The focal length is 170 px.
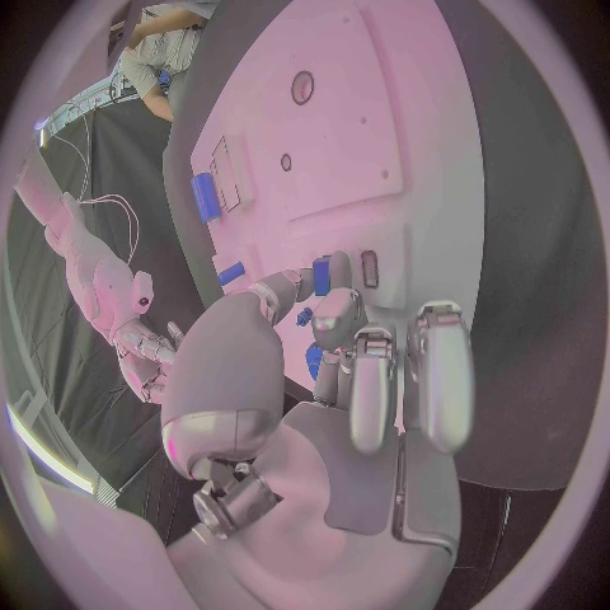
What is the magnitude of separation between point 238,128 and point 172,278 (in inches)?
41.98

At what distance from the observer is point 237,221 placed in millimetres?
221

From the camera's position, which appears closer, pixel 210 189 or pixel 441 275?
pixel 441 275

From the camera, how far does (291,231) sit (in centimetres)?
16.4

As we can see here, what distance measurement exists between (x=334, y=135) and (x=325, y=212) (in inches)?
1.96

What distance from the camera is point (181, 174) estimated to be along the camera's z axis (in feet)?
1.047

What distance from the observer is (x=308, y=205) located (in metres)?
0.132

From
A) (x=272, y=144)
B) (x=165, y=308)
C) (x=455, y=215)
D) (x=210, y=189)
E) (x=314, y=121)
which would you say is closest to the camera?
(x=455, y=215)

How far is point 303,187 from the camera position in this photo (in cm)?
12.7

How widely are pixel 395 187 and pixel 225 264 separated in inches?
10.70

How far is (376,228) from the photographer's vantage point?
0.106 metres

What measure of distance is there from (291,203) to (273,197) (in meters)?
0.030

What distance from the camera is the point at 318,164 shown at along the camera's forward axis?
11.1 cm

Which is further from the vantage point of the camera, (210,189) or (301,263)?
(210,189)

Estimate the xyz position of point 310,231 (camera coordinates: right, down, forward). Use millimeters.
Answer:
(3, -55, 149)

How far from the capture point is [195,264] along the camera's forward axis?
0.498 metres

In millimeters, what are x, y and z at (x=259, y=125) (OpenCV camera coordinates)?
(-46, -143, 129)

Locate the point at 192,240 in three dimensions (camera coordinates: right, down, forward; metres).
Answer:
(-0.329, -0.155, 0.418)

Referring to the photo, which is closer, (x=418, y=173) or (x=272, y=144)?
(x=418, y=173)

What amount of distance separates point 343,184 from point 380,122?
42 mm

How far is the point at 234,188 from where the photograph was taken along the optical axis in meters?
0.166

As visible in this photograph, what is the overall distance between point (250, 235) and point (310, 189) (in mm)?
116

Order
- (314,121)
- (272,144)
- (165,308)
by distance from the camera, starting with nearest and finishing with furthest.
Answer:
(314,121) → (272,144) → (165,308)
